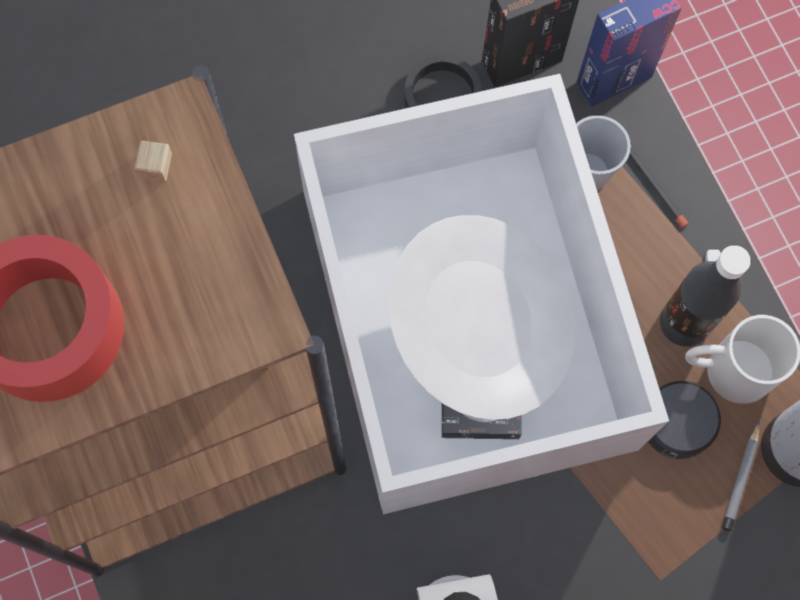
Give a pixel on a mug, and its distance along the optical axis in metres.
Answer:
(756,356), 1.524 metres

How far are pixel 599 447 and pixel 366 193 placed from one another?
1.392ft

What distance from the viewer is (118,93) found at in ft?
5.30

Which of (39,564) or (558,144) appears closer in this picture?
(558,144)

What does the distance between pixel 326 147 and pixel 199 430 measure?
43.5 centimetres

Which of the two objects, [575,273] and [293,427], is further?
[575,273]

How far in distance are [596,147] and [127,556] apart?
0.72 m

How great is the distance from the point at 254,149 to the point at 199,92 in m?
0.59

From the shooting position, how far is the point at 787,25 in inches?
92.32

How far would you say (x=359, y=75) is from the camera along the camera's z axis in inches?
64.06

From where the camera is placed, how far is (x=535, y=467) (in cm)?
141.6

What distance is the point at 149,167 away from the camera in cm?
97.1

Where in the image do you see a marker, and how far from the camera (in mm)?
(741,480), 1475 mm

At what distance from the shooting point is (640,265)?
1559mm

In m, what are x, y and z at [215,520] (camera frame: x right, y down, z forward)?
(-0.206, 0.246, 1.463)

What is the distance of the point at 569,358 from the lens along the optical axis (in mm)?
1453

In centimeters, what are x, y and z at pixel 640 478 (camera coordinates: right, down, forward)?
(27.3, 20.3, 148.6)

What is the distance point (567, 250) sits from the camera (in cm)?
155.3
